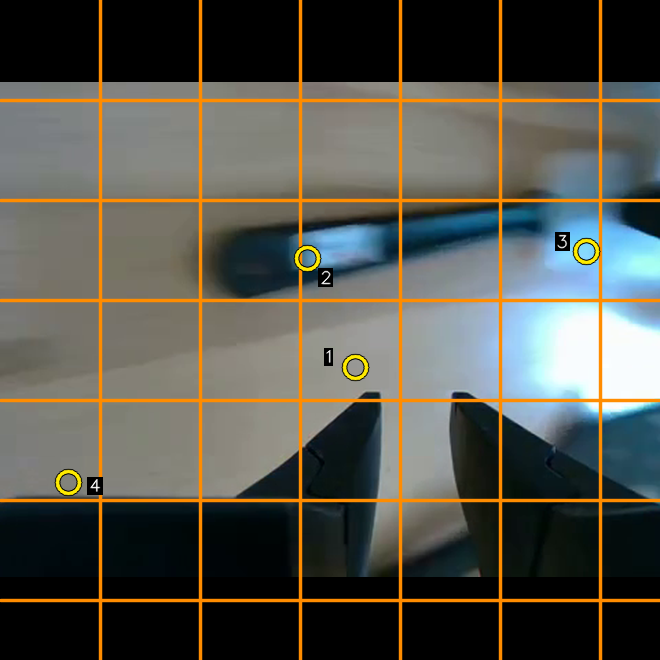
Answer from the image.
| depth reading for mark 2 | 16.0 cm |
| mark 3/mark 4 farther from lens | mark 3 |
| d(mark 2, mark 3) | 19.3 cm |
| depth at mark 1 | 18.7 cm |
